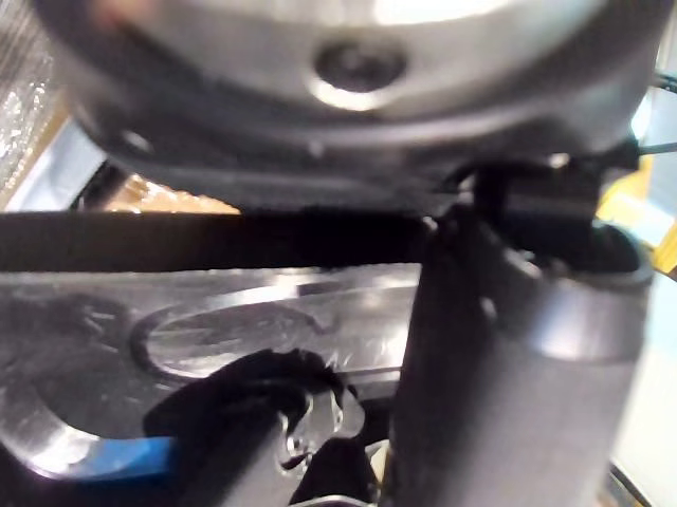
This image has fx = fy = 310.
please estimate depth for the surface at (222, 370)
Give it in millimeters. ~90 mm
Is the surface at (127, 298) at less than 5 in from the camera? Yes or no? yes
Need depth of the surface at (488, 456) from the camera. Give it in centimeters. ~5.1 cm
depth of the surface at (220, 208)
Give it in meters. ~0.091 m
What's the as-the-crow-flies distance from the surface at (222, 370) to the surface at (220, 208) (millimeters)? ~47 mm
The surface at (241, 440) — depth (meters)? ~0.086 m
